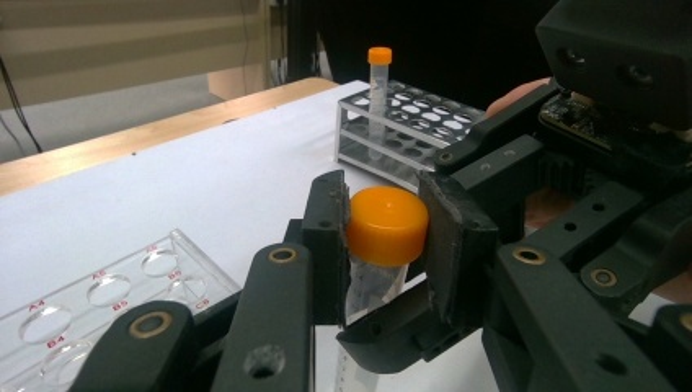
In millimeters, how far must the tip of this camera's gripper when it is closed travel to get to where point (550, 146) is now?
70

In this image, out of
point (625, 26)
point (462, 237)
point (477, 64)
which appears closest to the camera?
point (462, 237)

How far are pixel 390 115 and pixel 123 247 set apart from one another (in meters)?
0.257

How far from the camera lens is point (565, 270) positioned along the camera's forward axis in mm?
63

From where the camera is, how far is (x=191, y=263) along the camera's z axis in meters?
0.174

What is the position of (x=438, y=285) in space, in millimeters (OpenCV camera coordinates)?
(23, 22, 85)

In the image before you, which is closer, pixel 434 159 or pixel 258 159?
pixel 434 159

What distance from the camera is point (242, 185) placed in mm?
349

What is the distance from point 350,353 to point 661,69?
11.1 centimetres

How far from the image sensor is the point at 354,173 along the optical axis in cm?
38.2

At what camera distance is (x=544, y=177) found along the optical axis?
0.426 feet

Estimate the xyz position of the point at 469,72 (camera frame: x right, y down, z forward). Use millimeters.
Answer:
(384, -375, 1082)

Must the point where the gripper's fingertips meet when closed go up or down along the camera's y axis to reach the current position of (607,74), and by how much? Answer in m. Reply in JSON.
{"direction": "up", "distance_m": 0.043}

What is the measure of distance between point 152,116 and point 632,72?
218.7 centimetres

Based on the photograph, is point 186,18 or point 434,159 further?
point 186,18

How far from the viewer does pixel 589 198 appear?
9.9 cm

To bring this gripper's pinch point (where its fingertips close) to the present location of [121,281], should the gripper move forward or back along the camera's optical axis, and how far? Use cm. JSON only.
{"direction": "forward", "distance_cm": 5.0}

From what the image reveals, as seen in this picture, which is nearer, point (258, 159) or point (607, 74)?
point (607, 74)

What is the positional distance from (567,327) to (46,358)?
0.563ft

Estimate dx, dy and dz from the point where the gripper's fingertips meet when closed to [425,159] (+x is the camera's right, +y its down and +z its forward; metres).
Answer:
(0.065, -0.040, 0.220)

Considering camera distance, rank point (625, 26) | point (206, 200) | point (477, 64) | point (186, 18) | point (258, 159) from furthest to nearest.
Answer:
1. point (186, 18)
2. point (477, 64)
3. point (258, 159)
4. point (206, 200)
5. point (625, 26)

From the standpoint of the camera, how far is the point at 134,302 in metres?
0.154

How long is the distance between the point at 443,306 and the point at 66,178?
0.384m

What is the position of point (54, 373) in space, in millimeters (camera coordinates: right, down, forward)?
(-106, 65, 129)

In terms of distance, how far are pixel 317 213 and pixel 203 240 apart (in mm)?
231

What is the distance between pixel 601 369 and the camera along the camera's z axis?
0.044 meters

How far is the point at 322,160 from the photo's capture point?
1.313ft
